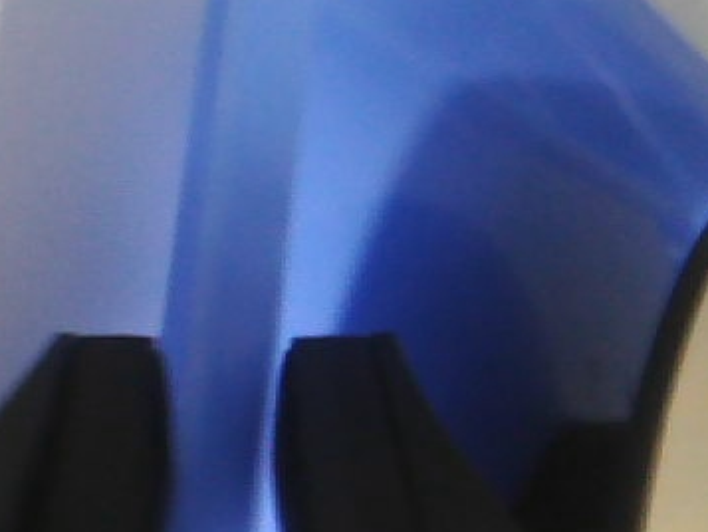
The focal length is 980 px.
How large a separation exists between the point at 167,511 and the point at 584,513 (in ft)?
0.467

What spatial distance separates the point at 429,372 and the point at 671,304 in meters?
0.053

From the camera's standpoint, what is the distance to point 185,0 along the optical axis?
184mm

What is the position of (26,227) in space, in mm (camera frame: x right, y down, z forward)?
(-53, -6, 156)

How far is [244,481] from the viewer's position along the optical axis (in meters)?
0.117

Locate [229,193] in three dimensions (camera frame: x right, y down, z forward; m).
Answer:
(-0.020, -0.011, 0.155)

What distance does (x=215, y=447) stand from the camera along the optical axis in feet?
0.380

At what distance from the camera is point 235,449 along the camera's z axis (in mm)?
118

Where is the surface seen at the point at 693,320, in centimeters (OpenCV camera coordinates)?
(6.2, 0.9, 19.4)

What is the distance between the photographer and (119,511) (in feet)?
0.263

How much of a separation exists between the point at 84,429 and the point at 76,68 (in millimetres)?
94

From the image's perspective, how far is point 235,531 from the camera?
0.119m

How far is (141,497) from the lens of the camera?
8.2 cm

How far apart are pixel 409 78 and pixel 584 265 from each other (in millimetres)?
90

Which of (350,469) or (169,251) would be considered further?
(169,251)

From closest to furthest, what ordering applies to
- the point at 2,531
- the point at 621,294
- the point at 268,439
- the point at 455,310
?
the point at 2,531
the point at 268,439
the point at 455,310
the point at 621,294

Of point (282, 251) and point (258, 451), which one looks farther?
point (282, 251)

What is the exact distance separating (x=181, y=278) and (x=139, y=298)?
16 millimetres

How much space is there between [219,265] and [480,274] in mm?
98

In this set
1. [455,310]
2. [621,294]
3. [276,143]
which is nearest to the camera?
[276,143]

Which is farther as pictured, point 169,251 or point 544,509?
point 544,509

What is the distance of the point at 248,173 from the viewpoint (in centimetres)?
15.7

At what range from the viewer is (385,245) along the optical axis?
8.10 inches
